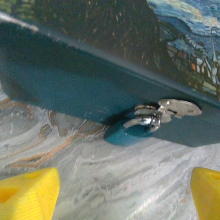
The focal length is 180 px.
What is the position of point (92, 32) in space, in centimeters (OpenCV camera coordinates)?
(-0.6, -2.6, 6.1)

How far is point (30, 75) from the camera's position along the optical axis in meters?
0.08

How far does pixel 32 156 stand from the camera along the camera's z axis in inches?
4.34

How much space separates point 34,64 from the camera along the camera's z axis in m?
0.07

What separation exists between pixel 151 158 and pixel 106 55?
0.10 meters

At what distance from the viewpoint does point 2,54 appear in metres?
0.07

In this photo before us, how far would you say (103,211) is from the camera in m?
0.12

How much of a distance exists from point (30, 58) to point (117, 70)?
3.2 cm

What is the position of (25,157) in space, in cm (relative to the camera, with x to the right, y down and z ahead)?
(-4.9, 2.8, 10.9)

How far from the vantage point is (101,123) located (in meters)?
0.13

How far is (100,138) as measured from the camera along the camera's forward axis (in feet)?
0.43

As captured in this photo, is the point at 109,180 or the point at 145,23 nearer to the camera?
the point at 145,23

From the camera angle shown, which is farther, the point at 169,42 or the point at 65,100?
the point at 65,100

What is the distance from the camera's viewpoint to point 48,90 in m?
0.09

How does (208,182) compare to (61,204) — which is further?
(61,204)

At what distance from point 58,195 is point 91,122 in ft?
0.17

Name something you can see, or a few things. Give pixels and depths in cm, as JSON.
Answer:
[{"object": "padlock", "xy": [127, 133], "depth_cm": 10.6}]

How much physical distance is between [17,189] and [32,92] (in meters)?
0.05
